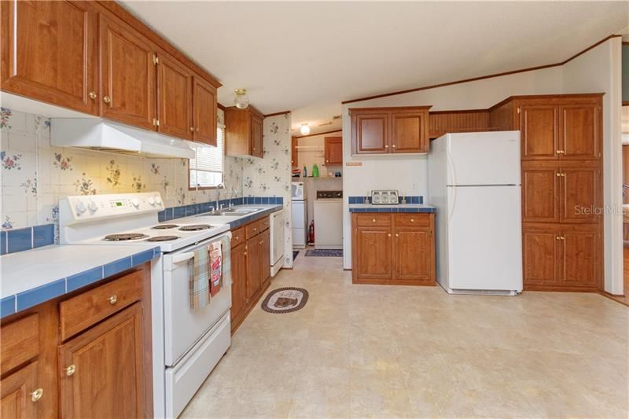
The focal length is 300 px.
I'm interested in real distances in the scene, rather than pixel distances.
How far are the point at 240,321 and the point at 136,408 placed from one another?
1.34 metres

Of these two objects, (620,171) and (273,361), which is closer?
(273,361)

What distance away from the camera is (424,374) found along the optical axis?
1927mm

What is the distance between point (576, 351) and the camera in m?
2.18

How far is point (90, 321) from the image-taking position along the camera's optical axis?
1102 millimetres

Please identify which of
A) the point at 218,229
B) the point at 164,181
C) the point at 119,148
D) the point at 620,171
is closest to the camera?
the point at 119,148

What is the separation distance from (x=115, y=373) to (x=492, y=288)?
347 cm

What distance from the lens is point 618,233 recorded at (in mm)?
3182

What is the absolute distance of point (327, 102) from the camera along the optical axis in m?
4.33

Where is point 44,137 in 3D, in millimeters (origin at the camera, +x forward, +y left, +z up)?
(1503, 1332, 353)

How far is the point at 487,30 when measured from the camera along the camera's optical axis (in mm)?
2682

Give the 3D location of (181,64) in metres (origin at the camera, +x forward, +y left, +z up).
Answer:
(2.15, 0.94, 1.03)

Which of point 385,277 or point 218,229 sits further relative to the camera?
point 385,277

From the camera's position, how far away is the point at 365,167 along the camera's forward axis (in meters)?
4.36

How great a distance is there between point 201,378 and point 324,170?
5.31m

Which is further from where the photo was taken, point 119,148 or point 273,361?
point 273,361

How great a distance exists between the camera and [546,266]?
3.43m

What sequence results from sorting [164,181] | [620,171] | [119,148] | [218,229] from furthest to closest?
1. [620,171]
2. [164,181]
3. [218,229]
4. [119,148]

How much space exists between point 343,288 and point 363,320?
0.92 m

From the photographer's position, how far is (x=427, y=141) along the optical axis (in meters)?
3.90

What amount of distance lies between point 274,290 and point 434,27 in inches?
120

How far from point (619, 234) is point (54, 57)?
4.73 meters

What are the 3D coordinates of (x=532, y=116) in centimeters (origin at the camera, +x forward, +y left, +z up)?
(339, -243, 103)
